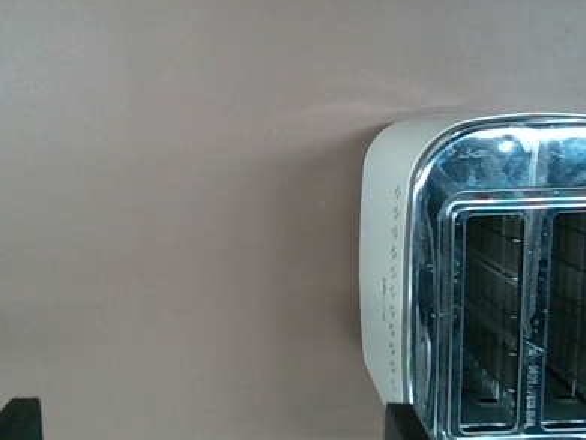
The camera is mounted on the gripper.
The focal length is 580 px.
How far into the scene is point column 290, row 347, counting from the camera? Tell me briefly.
Point column 290, row 347 sits 54.4 centimeters from the camera.
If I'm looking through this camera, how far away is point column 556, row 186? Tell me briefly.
Measured from the camera, point column 556, row 186 is 34.6 centimeters away.
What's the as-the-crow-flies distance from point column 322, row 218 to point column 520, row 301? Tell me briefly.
As the crow flies, point column 322, row 218 to point column 520, row 301 is 20.0 centimeters.
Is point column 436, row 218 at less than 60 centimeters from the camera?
yes
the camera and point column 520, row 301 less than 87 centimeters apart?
yes
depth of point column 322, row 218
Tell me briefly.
Along the camera's viewing axis, point column 322, row 218 is 52.5 centimeters out.
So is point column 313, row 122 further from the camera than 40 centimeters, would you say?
yes
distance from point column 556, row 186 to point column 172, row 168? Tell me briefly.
The real-world distance between point column 556, row 186 and point column 172, row 168 is approximately 30.7 centimeters.
